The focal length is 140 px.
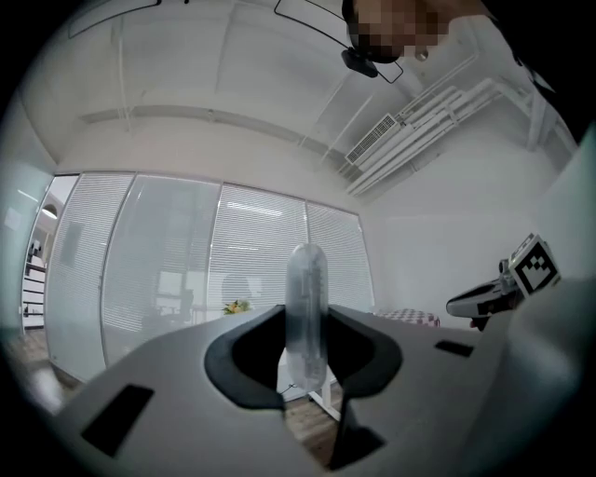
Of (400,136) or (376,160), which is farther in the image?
(376,160)

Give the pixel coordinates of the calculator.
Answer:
[304,306]

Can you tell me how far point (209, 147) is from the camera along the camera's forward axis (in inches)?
54.90

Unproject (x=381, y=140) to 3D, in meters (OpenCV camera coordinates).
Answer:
(1.075, -1.295, 1.452)

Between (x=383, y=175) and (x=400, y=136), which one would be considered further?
(x=383, y=175)

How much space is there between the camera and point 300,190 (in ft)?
5.921

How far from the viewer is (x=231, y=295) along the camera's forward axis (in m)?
1.102

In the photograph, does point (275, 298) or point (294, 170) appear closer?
point (275, 298)

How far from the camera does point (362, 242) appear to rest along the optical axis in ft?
6.763

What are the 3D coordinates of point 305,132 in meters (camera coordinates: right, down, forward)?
(0.101, -1.544, 1.745)

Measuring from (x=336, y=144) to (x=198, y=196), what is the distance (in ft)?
6.753

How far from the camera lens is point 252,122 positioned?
1.666 meters

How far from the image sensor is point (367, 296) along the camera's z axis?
1.776 m

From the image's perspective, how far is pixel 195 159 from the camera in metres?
1.273

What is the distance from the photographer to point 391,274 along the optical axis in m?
1.757

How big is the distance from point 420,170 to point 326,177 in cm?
144.0

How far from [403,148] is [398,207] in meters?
0.830

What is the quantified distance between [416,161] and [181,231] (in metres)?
3.063
